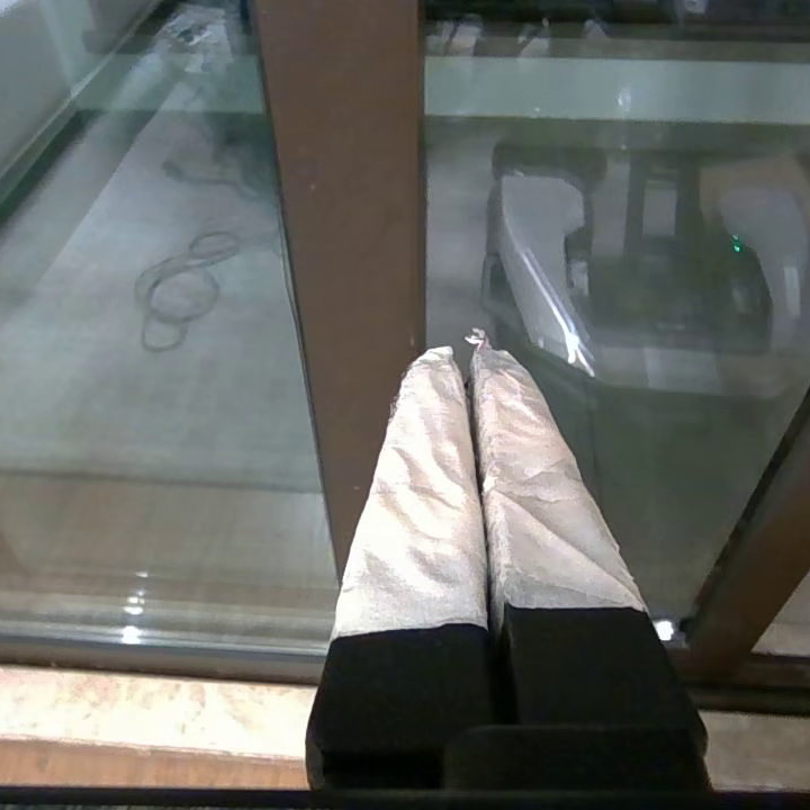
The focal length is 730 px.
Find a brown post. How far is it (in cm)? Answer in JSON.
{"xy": [352, 224], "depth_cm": 44.0}
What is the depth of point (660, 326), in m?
0.602
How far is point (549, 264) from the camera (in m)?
0.560
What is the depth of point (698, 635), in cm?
95.0
